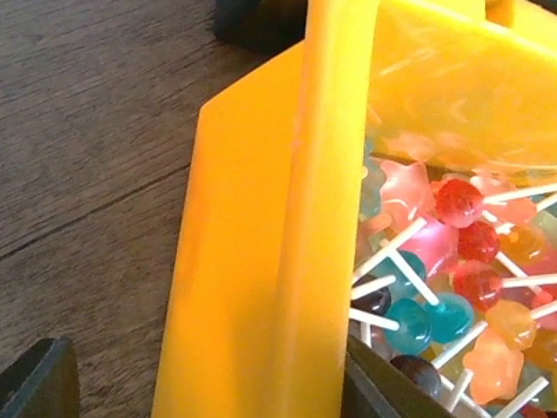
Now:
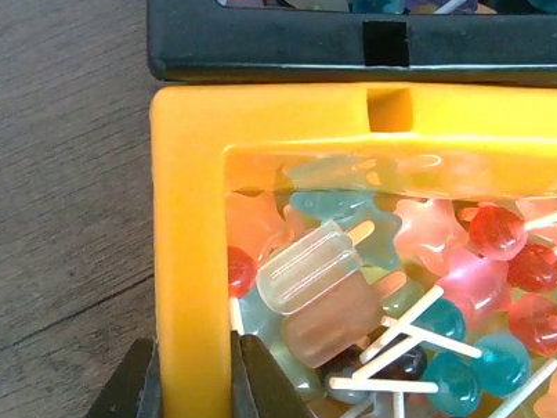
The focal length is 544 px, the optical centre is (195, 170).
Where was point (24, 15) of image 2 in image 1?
out of view
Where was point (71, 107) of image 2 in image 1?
out of view
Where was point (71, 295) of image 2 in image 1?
out of view
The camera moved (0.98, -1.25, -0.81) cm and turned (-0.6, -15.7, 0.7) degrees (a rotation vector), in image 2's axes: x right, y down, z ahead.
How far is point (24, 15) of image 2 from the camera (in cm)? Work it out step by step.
Same point in image 1: out of view, so can't triangulate
Depth ~ 15.6 cm
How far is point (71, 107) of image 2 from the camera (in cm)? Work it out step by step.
Same point in image 1: out of view, so can't triangulate
Depth ~ 15.4 cm
